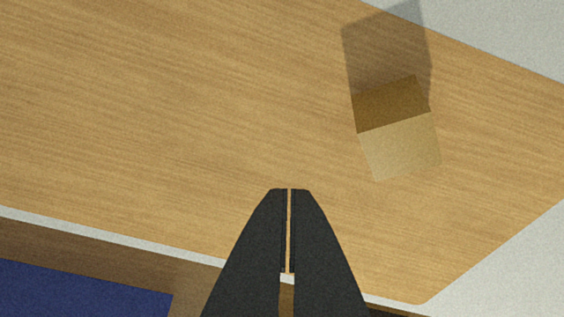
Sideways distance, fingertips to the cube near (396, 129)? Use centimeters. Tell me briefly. Something like 4.8 centimetres to the right.
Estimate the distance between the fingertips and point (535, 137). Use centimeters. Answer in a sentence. The fingertips are 15.9 centimetres from point (535, 137).
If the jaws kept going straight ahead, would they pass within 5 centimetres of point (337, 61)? Yes.
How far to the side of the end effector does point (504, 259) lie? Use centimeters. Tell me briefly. 16.9 centimetres to the right or so.
